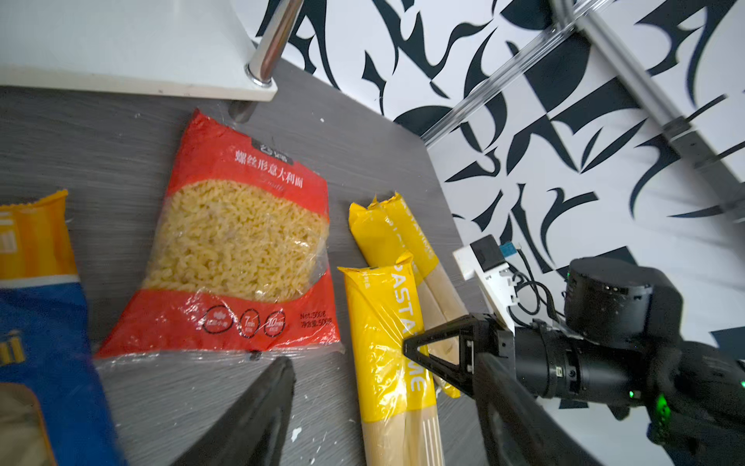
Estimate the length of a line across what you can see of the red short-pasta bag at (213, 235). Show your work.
Physical size ~ 21.0 cm
Endpoints: (209, 118), (218, 351)
Size in the image = sqrt((218 - 209)**2 + (351 - 118)**2) = 233 px
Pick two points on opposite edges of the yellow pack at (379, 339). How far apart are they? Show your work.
Physical size ~ 7.3 cm
Endpoints: (352, 344), (418, 332)
Size in the image = sqrt((418 - 352)**2 + (344 - 332)**2) = 67 px
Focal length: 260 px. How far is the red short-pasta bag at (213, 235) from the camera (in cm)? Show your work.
Distance from the camera = focal length * physical size / size in the image = 260 * 21.0 / 233 = 23.4 cm
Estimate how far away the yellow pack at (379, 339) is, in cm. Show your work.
Distance from the camera = focal length * physical size / size in the image = 260 * 7.3 / 67 = 28.3 cm
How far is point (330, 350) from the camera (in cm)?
29.5
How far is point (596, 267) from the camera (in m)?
0.216
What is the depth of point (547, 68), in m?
0.658
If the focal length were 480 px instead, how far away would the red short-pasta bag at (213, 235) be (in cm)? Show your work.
Distance from the camera = focal length * physical size / size in the image = 480 * 21.0 / 233 = 43.3 cm
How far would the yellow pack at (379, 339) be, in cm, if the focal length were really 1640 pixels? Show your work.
Distance from the camera = focal length * physical size / size in the image = 1640 * 7.3 / 67 = 178.7 cm
